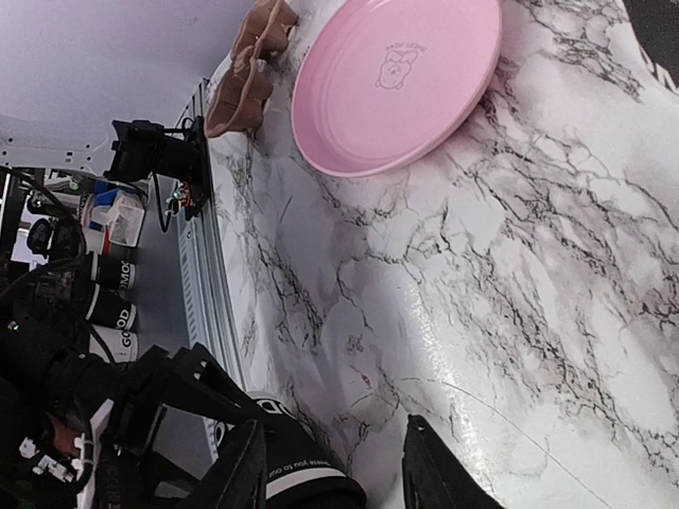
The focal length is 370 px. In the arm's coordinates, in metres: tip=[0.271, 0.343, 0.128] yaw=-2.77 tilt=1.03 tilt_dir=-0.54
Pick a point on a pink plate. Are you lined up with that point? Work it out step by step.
Pink plate: pixel (397, 71)
Spot straight below the gripper: (491, 391)
Gap right in the image ≈ -0.035 m
Gap up in the image ≈ 0.232 m
Image right, in the arm's axes = (cos(yaw), sin(yaw)) = (cos(-2.77), sin(-2.77)) = (-0.932, -0.363)
Image up, in the arm's axes = (-sin(yaw), cos(yaw)) = (0.363, -0.932)
Move = gap right × image right + gap up × image up = -0.035 × (-0.932, -0.363) + 0.232 × (0.363, -0.932) = (0.117, -0.204) m
New position = tip + move = (0.271, 0.343) + (0.117, -0.204) = (0.388, 0.139) m
Distance to move = √(0.117² + (-0.204)²) = 0.235 m
Lined up (within 0.02 m)? 0.235 ≥ 0.02, so no
